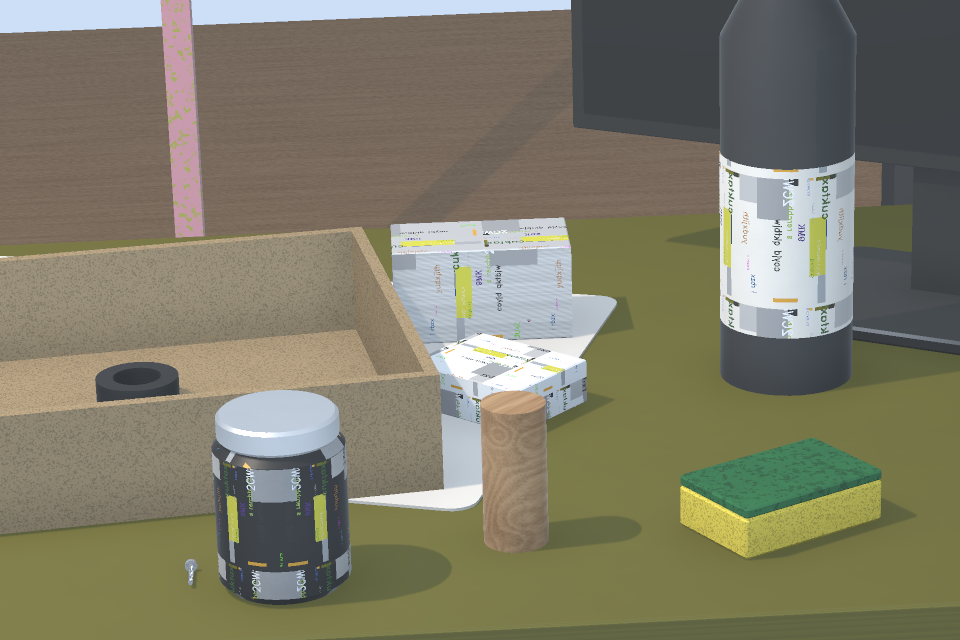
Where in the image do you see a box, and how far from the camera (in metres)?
[485, 278], 2.137 metres

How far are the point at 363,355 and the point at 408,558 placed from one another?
0.332 m

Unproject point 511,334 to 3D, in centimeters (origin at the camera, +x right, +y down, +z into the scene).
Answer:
(2.2, 1.0, 215.2)

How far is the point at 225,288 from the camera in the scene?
7.041 feet

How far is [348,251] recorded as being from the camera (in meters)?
2.155

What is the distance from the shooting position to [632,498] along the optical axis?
74.41 inches

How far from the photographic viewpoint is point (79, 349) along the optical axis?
2140mm

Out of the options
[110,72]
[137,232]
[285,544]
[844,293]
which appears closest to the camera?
[285,544]

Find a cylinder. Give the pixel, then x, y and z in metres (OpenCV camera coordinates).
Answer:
(514, 471), at (0.020, 0.088, 1.801)

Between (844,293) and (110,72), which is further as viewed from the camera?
(110,72)

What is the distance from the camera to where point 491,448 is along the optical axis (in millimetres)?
1802

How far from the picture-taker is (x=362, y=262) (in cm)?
211.1

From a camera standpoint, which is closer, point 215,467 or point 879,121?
point 215,467

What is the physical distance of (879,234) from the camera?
235.6 centimetres

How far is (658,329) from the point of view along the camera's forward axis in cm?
217.1

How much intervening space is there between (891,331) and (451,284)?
0.992ft

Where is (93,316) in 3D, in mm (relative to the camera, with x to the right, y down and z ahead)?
(-265, -2, 2134)

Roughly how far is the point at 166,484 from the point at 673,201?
3461mm

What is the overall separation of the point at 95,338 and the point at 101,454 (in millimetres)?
294
